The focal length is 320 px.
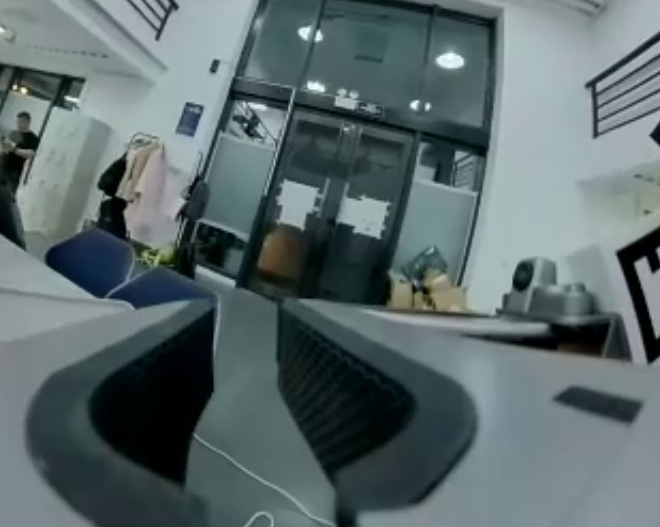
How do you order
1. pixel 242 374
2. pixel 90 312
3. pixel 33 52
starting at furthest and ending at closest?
pixel 33 52, pixel 242 374, pixel 90 312

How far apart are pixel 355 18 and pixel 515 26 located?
2.255 metres

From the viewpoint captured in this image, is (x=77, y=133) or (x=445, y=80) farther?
(x=445, y=80)

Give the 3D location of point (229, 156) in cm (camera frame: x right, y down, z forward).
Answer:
(-129.7, -136.6, 393.4)

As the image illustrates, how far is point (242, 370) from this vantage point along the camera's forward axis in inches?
98.99

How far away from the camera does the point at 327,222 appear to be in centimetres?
402.3

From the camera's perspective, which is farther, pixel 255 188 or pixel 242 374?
pixel 255 188

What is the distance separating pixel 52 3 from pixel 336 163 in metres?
3.661

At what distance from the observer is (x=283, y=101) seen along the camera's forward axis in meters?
3.802

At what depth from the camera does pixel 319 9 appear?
12.125 ft

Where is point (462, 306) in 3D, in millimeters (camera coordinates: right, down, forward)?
(1346, 472, 3484)

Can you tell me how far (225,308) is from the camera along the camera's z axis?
3468 mm

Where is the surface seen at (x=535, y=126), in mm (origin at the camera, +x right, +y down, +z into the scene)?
(2653, -1484, 3674)

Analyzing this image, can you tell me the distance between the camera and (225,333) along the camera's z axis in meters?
2.948

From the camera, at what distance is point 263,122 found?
388.0 cm

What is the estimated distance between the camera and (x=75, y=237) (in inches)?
43.93

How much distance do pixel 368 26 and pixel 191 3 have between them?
2709mm

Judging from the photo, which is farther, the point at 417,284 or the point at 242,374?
the point at 417,284

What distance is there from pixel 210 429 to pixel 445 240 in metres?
3.326

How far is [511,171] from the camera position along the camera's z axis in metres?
3.750

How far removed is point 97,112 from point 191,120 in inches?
65.05

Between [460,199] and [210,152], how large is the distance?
10.728 ft

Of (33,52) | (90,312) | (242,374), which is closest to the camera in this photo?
(90,312)
